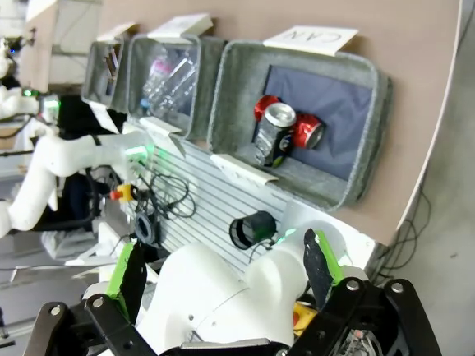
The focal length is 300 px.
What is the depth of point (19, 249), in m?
3.605
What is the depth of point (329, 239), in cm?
63.7
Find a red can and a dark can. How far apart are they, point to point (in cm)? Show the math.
Red can: at (306, 131), depth ≈ 47.7 cm
Dark can: at (275, 138), depth ≈ 48.6 cm
Offset in the image plane ≈ 5.3 cm
Depth offset = 48.6 - 47.7 = 0.9 cm
Total distance = sqrt(offset in the image plane^2 + depth offset^2) = sqrt(5.3^2 + 0.9^2) = 5.4 cm
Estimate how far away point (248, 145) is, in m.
0.603
